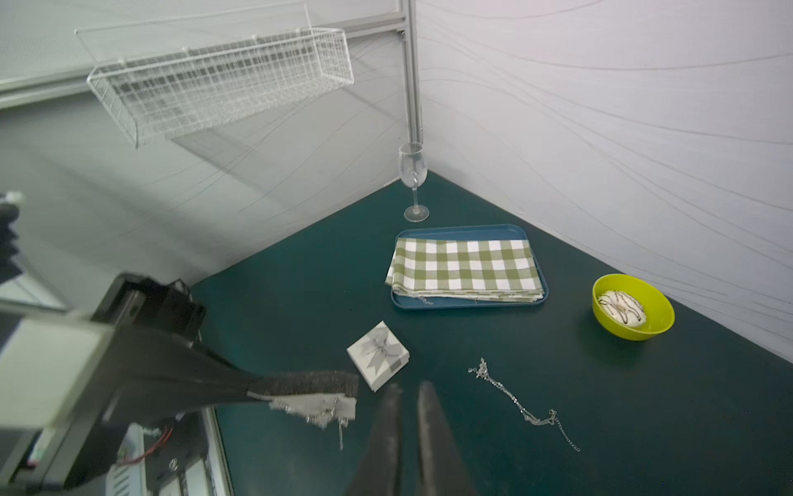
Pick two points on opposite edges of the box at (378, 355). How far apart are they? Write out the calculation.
True size ~ 7.6 cm
Edge pixels: (363, 336), (393, 374)
Apparent size = sqrt((393 - 363)**2 + (374 - 336)**2) = 48 px
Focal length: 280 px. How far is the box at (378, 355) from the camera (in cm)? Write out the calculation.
Distance from the camera = focal length * true size / apparent size = 280 * 7.6 / 48 = 44.3 cm
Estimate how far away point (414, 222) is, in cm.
75.6
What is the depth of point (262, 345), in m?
0.518
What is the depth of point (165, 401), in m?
0.152
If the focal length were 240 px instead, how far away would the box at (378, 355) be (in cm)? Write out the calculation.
Distance from the camera = focal length * true size / apparent size = 240 * 7.6 / 48 = 38.0 cm
